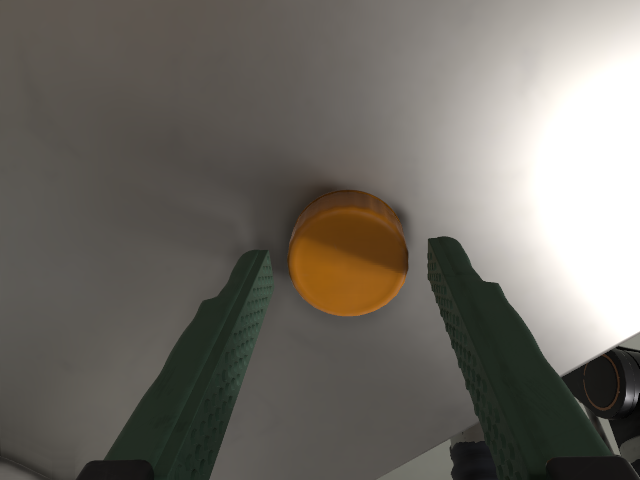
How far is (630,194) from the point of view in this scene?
0.553 ft

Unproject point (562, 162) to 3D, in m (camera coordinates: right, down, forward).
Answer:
(0.093, -0.030, 0.165)

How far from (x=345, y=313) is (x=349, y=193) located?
48mm

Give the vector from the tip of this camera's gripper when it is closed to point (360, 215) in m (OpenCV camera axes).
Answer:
(0.004, -0.018, -0.012)

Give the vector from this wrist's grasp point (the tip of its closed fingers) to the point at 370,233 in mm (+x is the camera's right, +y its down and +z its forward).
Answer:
(7, -11, -9)

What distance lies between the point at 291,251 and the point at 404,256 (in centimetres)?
4.2

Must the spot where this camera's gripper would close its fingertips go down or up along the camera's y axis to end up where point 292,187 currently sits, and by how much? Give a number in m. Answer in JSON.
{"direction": "up", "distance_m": 0.030}

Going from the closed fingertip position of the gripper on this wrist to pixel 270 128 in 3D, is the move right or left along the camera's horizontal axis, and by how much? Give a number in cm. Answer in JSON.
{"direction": "left", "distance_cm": 3.0}

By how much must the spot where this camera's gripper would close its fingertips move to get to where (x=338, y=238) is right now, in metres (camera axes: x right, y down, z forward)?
(-0.004, -0.010, -0.008)

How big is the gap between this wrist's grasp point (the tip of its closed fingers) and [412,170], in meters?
0.04

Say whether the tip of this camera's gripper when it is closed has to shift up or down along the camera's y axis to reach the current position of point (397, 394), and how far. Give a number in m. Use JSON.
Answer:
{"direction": "down", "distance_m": 0.067}

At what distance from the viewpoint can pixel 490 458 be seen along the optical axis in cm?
57.3

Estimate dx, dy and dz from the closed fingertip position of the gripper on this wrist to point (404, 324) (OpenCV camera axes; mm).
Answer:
(28, 30, 30)

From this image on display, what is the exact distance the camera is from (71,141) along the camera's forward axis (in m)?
0.17

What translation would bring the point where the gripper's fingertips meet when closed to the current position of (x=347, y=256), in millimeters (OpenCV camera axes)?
(-1, -3, -5)

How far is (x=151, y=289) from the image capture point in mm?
199

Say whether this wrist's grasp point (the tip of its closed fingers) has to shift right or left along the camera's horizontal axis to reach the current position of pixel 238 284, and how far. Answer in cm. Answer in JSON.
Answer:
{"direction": "left", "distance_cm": 3.8}

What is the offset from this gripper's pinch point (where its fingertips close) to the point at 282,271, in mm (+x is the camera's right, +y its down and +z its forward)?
(-28, 5, 24)

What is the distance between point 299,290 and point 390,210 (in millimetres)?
48

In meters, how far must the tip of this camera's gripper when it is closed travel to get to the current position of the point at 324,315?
0.04
